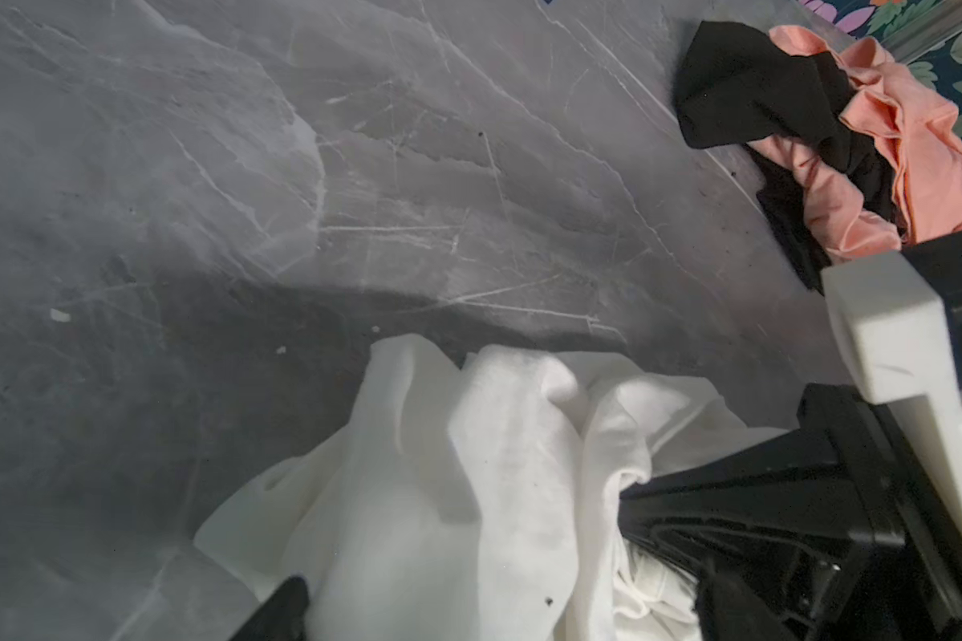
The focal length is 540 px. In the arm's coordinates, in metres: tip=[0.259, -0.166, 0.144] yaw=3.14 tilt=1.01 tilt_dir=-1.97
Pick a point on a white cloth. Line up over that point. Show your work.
White cloth: pixel (496, 632)
Spot straight below the gripper: (322, 588)
Error right in the image: about 0.025 m
Error up in the image: about -0.008 m
Image right, in the arm's axes = (cos(yaw), sin(yaw)) = (cos(3.14), sin(3.14)) = (-1.000, 0.002)
Image up, in the arm's axes = (-sin(yaw), cos(yaw)) = (-0.002, -1.000)
Move = error right * image right + error up * image up = 0.025 * (-1.000, 0.002) + (-0.008) * (-0.002, -1.000) = (-0.025, 0.008) m
New position = tip + move = (0.259, -0.166) + (-0.025, 0.008) = (0.234, -0.158) m
Length of the move = sqrt((-0.025)^2 + 0.008^2) = 0.026 m
Already lined up (within 0.02 m)? 0.026 >= 0.02, so no
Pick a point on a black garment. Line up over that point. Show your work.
Black garment: pixel (752, 91)
Spot straight below the gripper: (322, 588)
Error right in the image: about 0.238 m
Error up in the image: about 0.284 m
Image right, in the arm's axes = (cos(yaw), sin(yaw)) = (cos(3.14), sin(3.14)) = (-1.000, 0.002)
Image up, in the arm's axes = (-sin(yaw), cos(yaw)) = (-0.002, -1.000)
Move = error right * image right + error up * image up = 0.238 * (-1.000, 0.002) + 0.284 * (-0.002, -1.000) = (-0.239, -0.284) m
New position = tip + move = (0.259, -0.166) + (-0.239, -0.284) = (0.020, -0.450) m
Length of the move = sqrt((-0.239)^2 + (-0.284)^2) = 0.371 m
Already lined up (within 0.02 m)? 0.371 >= 0.02, so no
